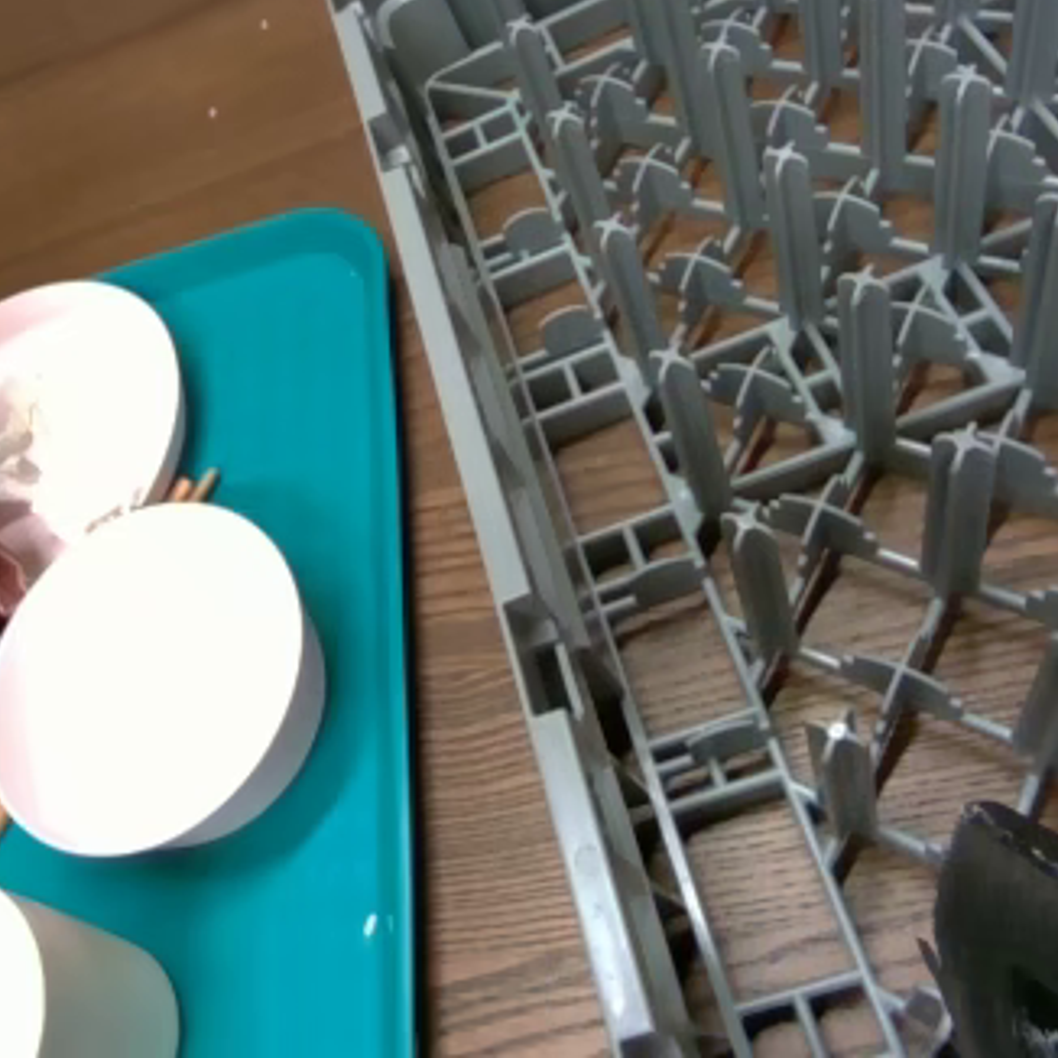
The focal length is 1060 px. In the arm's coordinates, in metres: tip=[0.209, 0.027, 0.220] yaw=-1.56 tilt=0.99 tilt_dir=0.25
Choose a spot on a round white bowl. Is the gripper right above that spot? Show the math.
Round white bowl: at (157, 679)
Going straight down, the gripper lands at: (674, 978)
Error right in the image ≈ -0.185 m
Error up in the image ≈ 0.105 m
Image right, in the arm's axes = (cos(yaw), sin(yaw)) = (cos(-1.56), sin(-1.56)) = (0.011, -1.000)
Image up, in the arm's axes = (-sin(yaw), cos(yaw)) = (1.000, 0.011)
Move = error right × image right + error up × image up = -0.185 × (0.011, -1.000) + 0.105 × (1.000, 0.011) = (0.103, 0.186) m
Goal = tip + move = (0.209, 0.027) + (0.103, 0.186) = (0.312, 0.213) m
Distance to move = √(0.103² + 0.186²) = 0.213 m
Lined up (within 0.02 m)? 0.213 ≥ 0.02, so no
